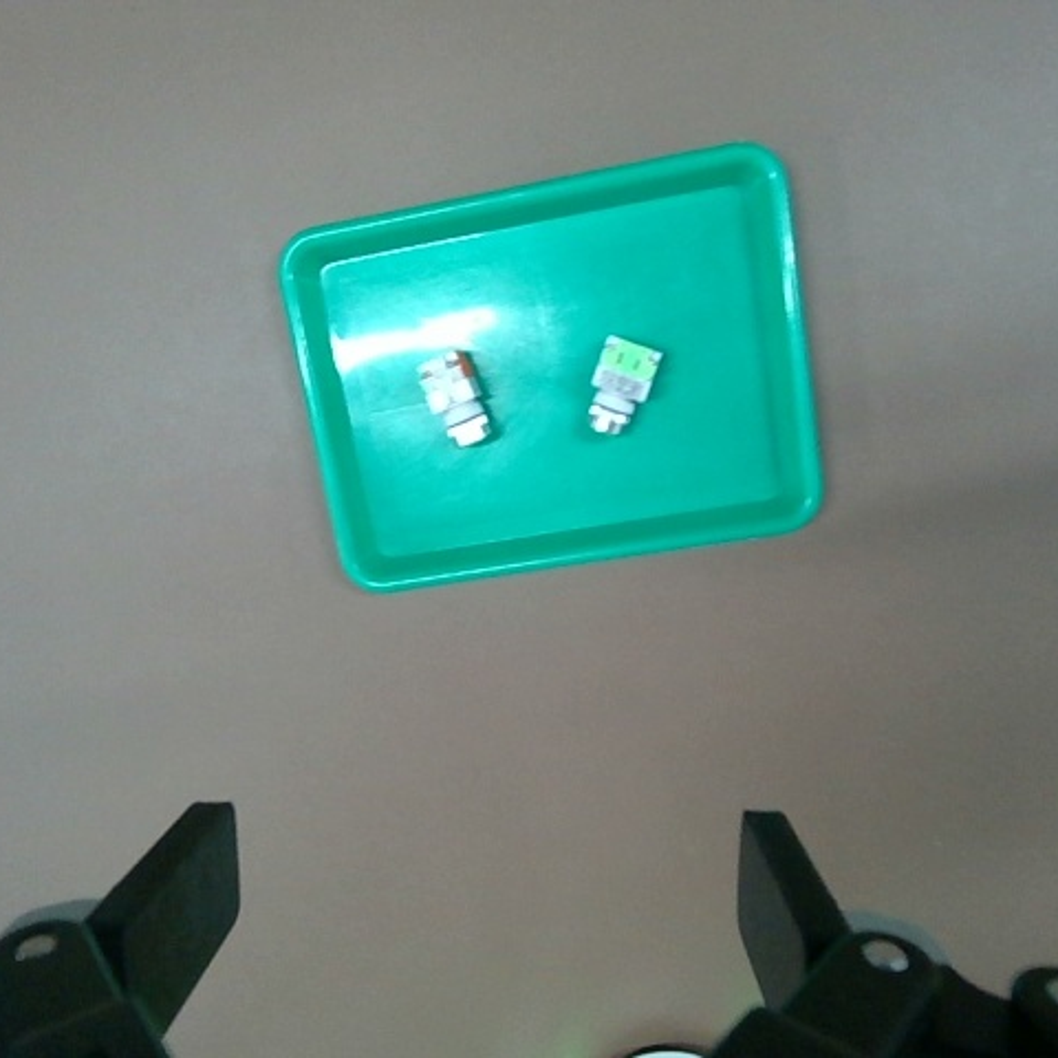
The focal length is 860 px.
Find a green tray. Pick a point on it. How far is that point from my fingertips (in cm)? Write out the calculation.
Where the fingertips would meet: at (488, 861), depth ≈ 16.4 cm
Green tray: at (664, 254), depth ≈ 57.4 cm
Ahead = object depth - fingertip depth = 57.4 - 16.4 = 41.0 cm
Right of the fingertips ≈ 9.2 cm
Down from the fingertips ≈ -25.3 cm
Total distance = √(ahead² + right² + down²) = √(41.0² + 9.2² + (-25.3)²) = 49.0 cm
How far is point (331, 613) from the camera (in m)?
0.65
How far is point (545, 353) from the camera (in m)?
0.59
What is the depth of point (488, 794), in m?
0.67
